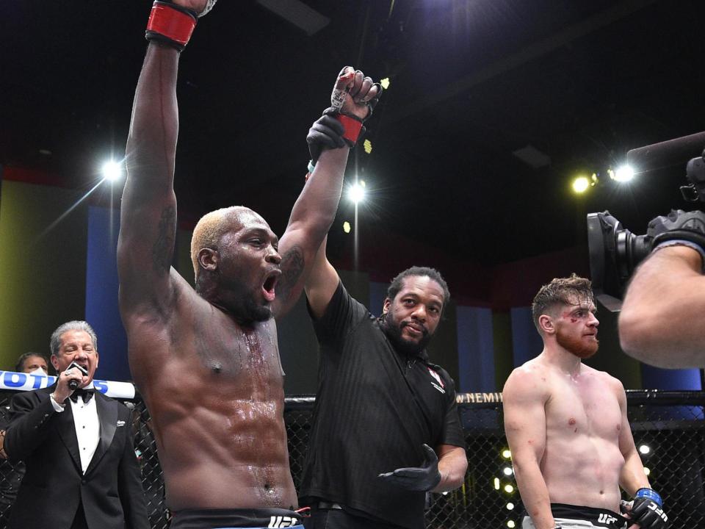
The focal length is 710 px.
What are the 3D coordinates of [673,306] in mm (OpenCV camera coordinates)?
(409, 54, 902)

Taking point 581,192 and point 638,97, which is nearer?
point 638,97

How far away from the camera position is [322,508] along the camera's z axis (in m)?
2.13

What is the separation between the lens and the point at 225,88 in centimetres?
638

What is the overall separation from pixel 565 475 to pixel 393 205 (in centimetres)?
683

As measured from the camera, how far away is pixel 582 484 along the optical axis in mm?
2633

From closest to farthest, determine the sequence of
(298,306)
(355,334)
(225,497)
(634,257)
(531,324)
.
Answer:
(634,257), (225,497), (355,334), (298,306), (531,324)

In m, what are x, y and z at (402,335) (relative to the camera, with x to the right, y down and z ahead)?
(0.17, 0.25, 2.49)

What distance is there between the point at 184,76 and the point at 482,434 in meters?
3.90

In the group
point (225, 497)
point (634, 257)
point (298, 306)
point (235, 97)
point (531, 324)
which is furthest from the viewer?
point (531, 324)

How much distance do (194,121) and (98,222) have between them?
1284 millimetres

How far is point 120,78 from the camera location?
580 centimetres

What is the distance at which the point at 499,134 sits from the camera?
26.1ft

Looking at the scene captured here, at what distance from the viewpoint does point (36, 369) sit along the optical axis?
12.4 ft

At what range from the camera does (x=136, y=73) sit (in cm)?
587

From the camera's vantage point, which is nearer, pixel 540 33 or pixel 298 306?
pixel 540 33

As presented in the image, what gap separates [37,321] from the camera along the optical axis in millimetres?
5879

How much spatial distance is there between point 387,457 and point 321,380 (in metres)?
0.35

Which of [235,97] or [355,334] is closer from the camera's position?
[355,334]

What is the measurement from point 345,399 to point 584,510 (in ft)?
3.37

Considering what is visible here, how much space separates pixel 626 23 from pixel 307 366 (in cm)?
483

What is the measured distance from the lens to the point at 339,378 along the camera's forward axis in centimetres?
234

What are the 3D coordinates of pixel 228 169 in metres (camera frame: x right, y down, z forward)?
(-1.29, -0.99, 7.34)
